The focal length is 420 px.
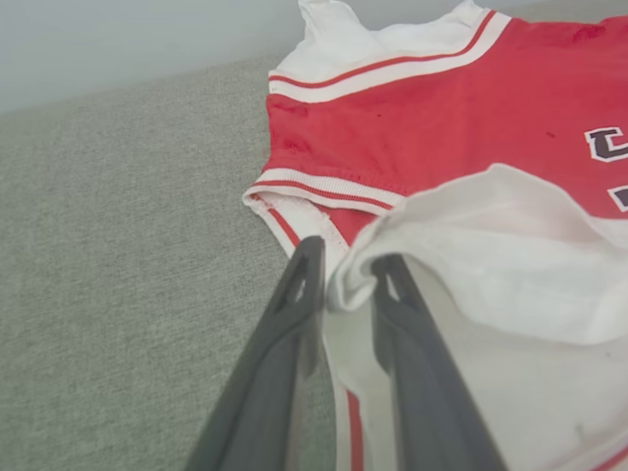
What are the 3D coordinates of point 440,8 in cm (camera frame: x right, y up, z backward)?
(14.8, 26.9, -46.7)

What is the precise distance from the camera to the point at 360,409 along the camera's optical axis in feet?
0.45

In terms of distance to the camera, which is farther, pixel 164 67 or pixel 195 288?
pixel 164 67

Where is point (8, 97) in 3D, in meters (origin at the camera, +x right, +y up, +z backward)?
(-0.324, 0.147, -0.468)

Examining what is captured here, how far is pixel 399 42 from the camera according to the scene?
26.7cm

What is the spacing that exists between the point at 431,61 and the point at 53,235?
224 millimetres

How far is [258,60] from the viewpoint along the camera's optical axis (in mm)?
314

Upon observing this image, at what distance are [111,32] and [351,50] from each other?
297mm

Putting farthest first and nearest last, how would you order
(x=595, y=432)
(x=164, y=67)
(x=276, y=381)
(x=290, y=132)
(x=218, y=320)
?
(x=164, y=67), (x=290, y=132), (x=218, y=320), (x=595, y=432), (x=276, y=381)

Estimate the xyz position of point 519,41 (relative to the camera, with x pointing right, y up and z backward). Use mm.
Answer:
(134, 128, -254)

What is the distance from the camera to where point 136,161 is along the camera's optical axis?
0.24 m

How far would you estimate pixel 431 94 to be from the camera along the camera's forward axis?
234mm

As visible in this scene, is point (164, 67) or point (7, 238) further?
point (164, 67)

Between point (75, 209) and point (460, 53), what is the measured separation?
0.23m

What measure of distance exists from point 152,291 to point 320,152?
10.0 centimetres

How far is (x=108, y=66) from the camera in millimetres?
459

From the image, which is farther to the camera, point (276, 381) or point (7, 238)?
point (7, 238)

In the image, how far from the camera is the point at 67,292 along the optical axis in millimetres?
184

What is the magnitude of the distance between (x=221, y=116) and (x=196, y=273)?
0.378ft

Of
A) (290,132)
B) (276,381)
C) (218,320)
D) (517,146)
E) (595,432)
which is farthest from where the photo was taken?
(290,132)

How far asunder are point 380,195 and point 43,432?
152 millimetres

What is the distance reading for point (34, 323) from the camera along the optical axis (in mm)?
177

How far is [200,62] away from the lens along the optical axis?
47.1 centimetres
